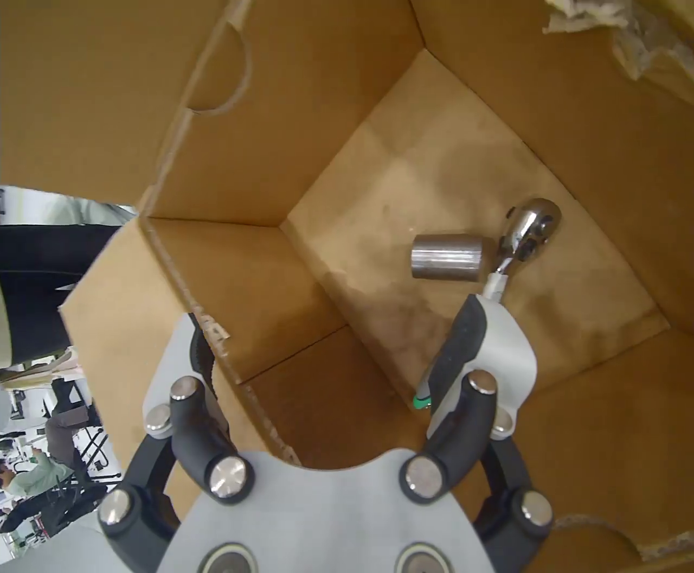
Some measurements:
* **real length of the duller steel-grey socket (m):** 0.070
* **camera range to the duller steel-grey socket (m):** 0.209
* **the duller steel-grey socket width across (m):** 0.039
